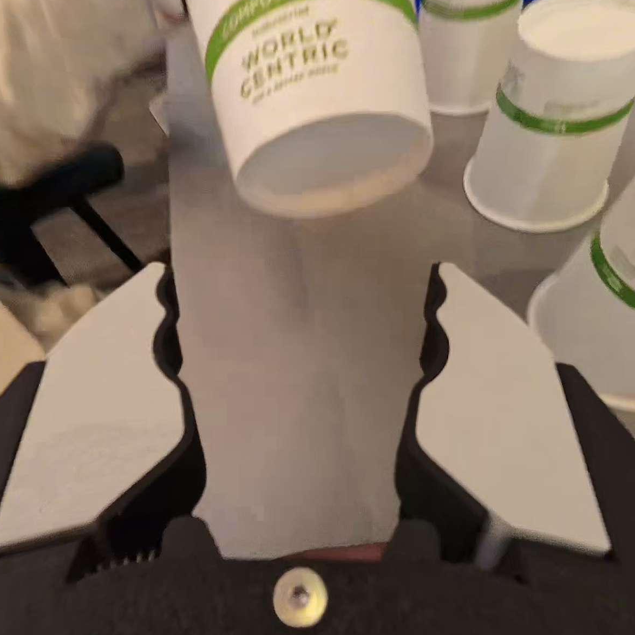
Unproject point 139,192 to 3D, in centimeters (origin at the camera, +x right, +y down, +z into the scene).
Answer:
(-62.7, -44.3, 148.7)

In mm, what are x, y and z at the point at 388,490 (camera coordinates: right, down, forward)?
(36, 87, 228)

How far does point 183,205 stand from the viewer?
1.159ft

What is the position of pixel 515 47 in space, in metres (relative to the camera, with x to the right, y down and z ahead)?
(0.103, -0.142, 0.223)

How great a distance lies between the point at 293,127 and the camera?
0.107 meters

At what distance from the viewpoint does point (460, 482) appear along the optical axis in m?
0.068

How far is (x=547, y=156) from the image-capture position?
9.60 inches

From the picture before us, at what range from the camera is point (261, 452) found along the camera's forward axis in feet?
0.810

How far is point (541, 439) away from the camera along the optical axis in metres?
0.075

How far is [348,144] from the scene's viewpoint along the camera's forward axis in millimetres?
118

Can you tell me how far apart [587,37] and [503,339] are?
201mm

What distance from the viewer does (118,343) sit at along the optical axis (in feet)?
0.300

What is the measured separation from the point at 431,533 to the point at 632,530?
0.028m

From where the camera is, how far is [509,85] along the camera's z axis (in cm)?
23.4

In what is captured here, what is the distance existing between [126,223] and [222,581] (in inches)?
60.87
